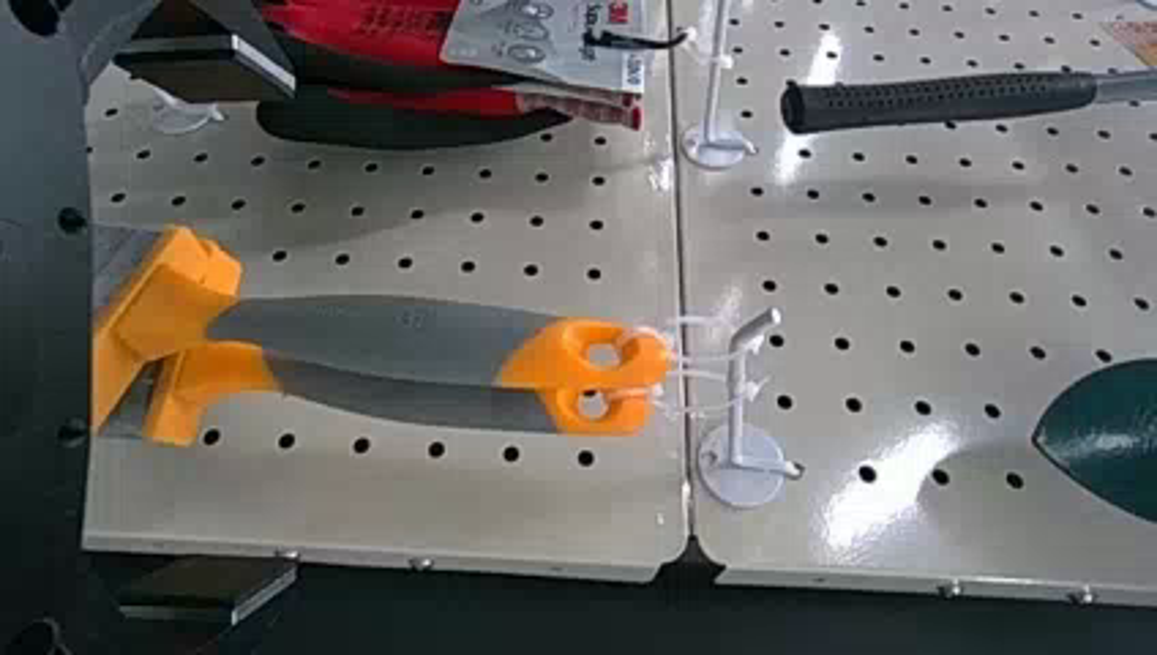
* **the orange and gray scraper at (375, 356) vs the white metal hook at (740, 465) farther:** the white metal hook
